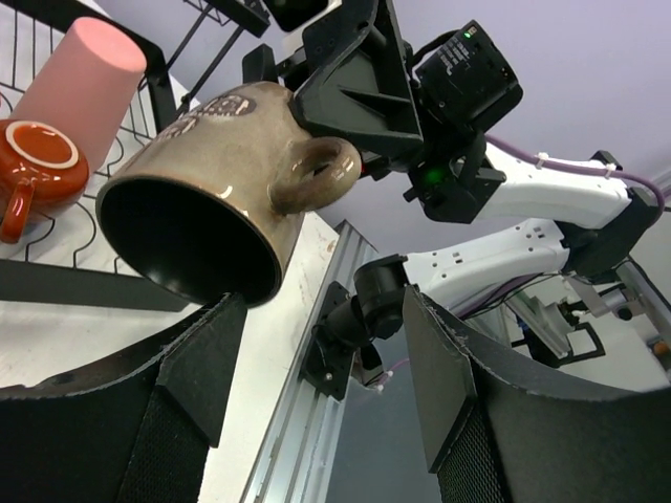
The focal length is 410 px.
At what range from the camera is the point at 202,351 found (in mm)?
109

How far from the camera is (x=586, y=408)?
0.160 ft

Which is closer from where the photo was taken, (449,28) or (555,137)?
(449,28)

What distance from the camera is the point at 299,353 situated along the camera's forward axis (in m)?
0.531

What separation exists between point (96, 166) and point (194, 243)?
32.6 cm

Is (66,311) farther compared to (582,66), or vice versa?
(582,66)

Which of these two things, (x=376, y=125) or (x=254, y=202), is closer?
(x=254, y=202)

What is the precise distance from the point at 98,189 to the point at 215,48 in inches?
15.87

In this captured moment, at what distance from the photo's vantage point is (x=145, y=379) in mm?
80

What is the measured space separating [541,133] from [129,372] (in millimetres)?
741

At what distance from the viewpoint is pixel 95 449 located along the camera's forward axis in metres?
0.065

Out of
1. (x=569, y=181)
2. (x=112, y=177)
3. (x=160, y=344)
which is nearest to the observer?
(x=160, y=344)

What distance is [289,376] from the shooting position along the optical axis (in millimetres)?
498

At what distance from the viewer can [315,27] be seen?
251mm

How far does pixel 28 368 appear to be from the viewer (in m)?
0.312

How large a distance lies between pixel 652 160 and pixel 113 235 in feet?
2.660

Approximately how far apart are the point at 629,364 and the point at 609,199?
2.204 metres

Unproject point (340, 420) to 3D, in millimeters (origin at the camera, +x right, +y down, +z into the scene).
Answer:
(-2, 208, 511)

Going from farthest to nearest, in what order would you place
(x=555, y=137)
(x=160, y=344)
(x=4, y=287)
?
(x=555, y=137), (x=4, y=287), (x=160, y=344)

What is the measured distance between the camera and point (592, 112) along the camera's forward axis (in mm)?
648

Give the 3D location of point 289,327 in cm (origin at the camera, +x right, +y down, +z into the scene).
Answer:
(-7.0, 9.8, 55.0)

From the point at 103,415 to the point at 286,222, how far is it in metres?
0.082

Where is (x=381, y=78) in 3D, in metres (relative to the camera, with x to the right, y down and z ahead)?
(0.022, -0.098, 0.225)
